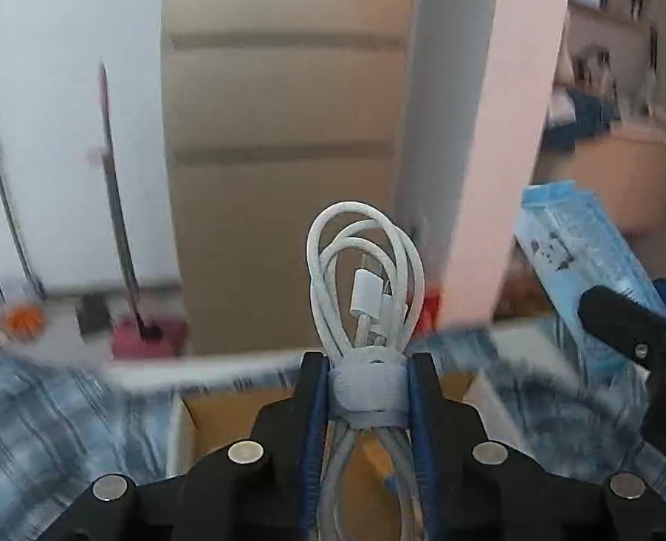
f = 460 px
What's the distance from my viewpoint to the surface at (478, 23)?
Around 103.3 centimeters.
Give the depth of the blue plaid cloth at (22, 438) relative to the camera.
Around 27.7 centimeters.
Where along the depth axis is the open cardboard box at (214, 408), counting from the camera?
Around 32.2 centimeters.
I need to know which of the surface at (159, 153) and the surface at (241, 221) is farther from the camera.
The surface at (159, 153).
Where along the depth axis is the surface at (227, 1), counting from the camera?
Around 75.4 centimeters.
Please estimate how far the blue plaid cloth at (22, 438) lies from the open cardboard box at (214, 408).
Around 16.5 centimeters.
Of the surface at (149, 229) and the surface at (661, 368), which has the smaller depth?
The surface at (661, 368).
